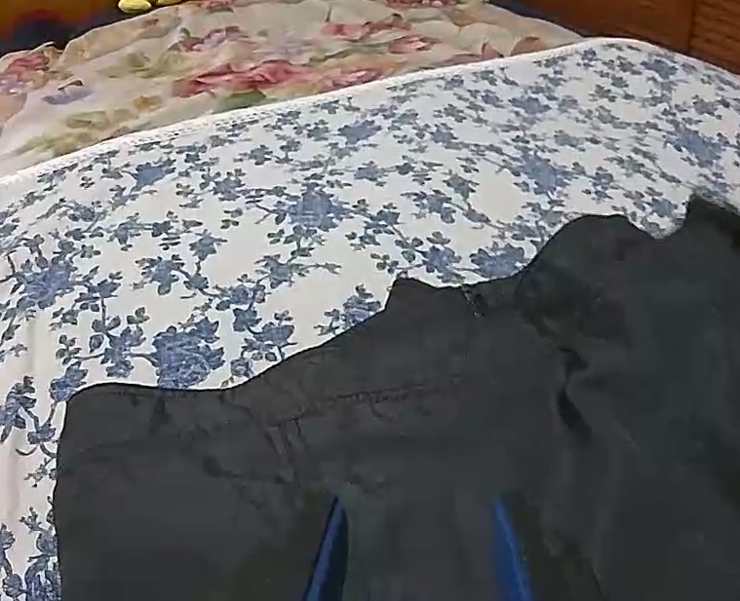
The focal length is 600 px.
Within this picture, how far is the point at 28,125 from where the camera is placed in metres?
0.837

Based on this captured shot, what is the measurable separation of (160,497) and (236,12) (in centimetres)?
136.4

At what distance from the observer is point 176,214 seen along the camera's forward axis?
0.515 metres

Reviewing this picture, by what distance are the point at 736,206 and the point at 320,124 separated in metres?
0.464

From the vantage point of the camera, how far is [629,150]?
0.595 meters

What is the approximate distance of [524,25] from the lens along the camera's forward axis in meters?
1.165

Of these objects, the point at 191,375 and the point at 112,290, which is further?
the point at 112,290

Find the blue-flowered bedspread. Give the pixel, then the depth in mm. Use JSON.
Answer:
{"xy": [145, 243], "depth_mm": 478}

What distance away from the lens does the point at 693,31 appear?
1011mm

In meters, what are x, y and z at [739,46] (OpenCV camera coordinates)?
(0.678, -0.510, 0.913)

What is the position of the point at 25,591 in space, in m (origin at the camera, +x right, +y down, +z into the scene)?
(-0.160, 0.124, 0.216)

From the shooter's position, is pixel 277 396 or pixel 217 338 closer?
pixel 277 396

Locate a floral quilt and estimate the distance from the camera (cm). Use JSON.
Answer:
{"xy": [243, 48], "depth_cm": 112.2}

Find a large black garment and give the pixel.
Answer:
[633, 457]

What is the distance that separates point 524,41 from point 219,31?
0.666 meters

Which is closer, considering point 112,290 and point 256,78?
point 112,290

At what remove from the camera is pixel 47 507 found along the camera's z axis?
257 mm

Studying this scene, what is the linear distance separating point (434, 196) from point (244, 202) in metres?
0.168

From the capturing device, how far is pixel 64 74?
43.07 inches

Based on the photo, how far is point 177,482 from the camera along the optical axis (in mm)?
268
